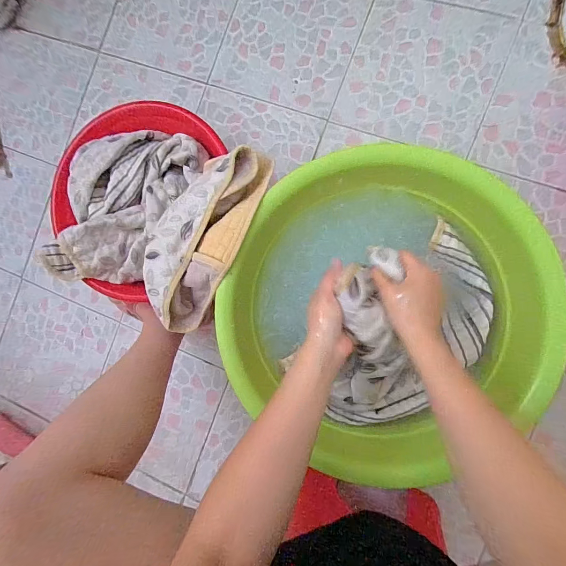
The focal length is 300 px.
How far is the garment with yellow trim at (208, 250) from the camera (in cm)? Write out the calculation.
Opposite edges: (251, 148), (162, 325)
True span ≈ 33.8 cm
Span in the image = sqrt((251 - 162)^2 + (325 - 148)^2) = 198 px
Distance = focal length * true span / span in the image = 300 * 33.8 / 198 = 51.2 cm
